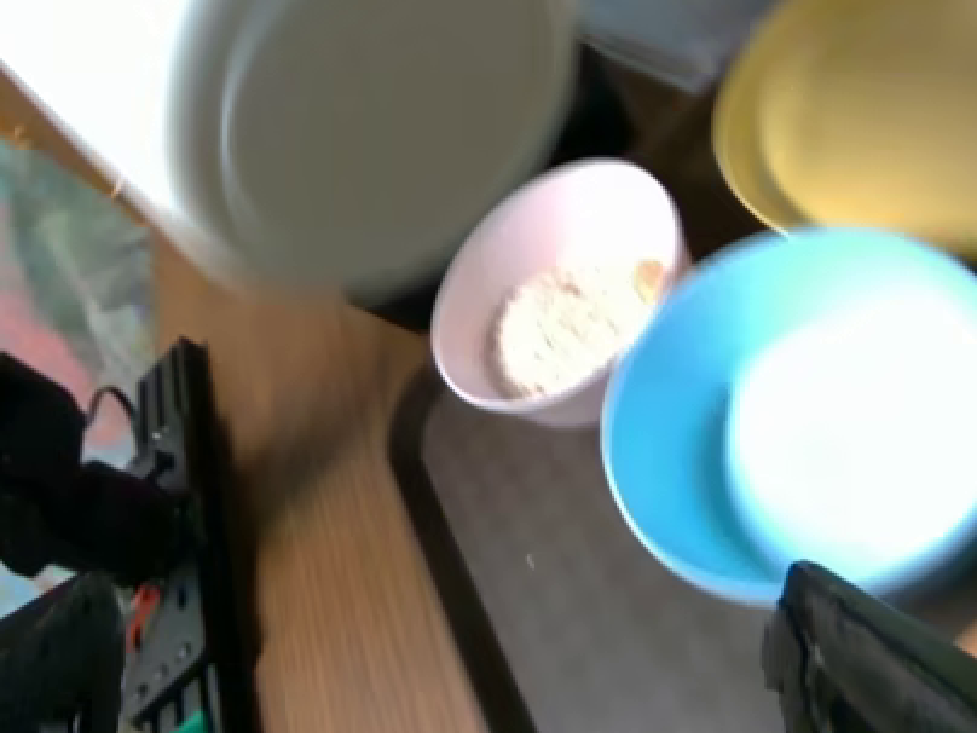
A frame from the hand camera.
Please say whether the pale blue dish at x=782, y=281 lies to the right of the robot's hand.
Yes
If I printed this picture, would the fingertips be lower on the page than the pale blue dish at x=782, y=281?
Yes
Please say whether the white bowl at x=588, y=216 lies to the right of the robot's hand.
Yes
